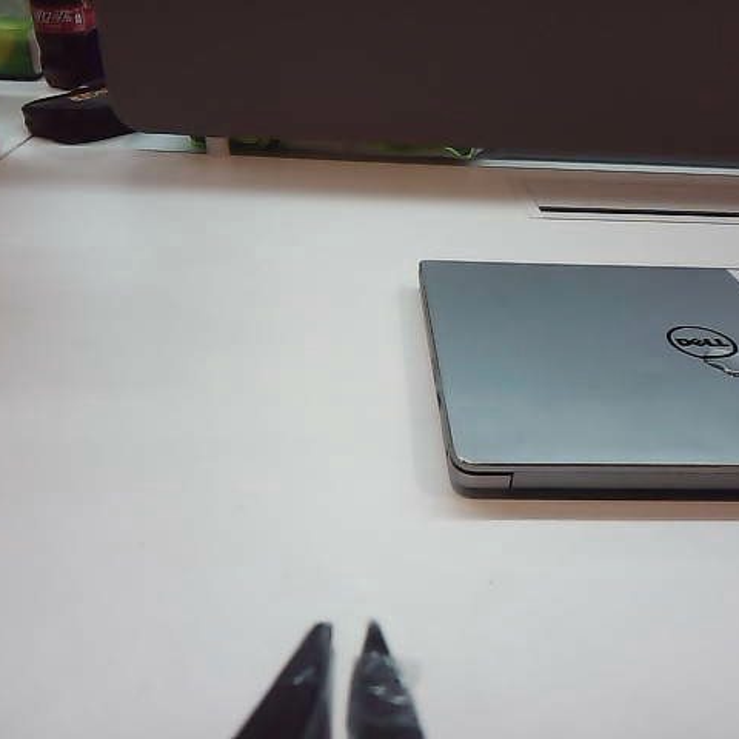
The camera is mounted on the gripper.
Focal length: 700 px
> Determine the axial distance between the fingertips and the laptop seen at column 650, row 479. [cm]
19.5 centimetres in the pointing direction.
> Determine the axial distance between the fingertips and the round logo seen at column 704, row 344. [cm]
31.1 centimetres in the pointing direction.
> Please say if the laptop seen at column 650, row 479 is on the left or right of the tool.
I'd say right.
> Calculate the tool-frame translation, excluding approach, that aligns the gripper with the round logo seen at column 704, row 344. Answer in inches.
In the end effector's frame, pointing the fingers straight at the round logo seen at column 704, row 344 calls for a shift of 7.0 inches to the right and 4.3 inches down.
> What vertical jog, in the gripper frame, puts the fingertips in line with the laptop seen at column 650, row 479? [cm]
The up/down move of the end effector in its own frame that lines it up with the laptop seen at column 650, row 479 is 12.1 centimetres down.
